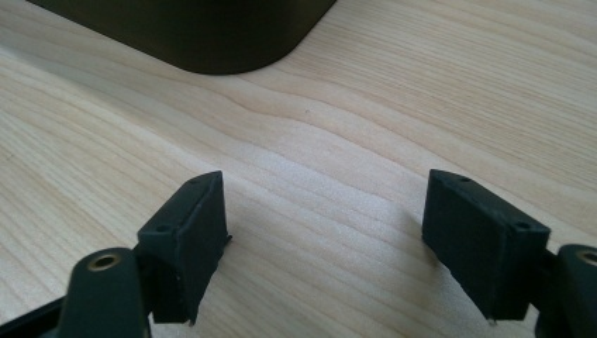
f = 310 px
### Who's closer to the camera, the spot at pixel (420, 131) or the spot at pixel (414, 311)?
spot at pixel (414, 311)

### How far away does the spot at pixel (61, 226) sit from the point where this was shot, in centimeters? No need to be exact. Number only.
11

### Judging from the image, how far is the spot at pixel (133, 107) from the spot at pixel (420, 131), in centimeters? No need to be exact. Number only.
12

